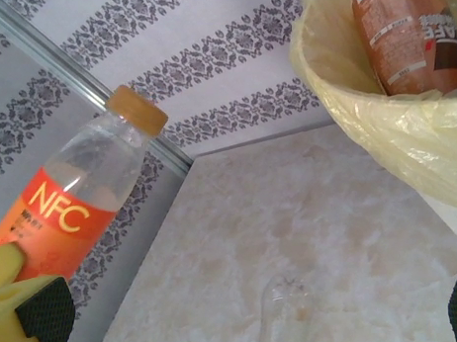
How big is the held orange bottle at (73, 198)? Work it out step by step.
Physical size ≈ 12.7 cm
Endpoints: (24, 266), (146, 99)
Size in pixels = sqrt((146 - 24)^2 + (266 - 99)^2) = 207 px
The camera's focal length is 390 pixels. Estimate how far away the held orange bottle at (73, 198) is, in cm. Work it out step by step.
Distance = focal length * physical size / size in pixels = 390 * 12.7 / 207 = 23.9 cm
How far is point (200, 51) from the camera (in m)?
0.662
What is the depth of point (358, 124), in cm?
17.9
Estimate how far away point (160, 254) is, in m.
0.768
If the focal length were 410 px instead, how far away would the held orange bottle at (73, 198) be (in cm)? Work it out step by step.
Distance = focal length * physical size / size in pixels = 410 * 12.7 / 207 = 25.2 cm
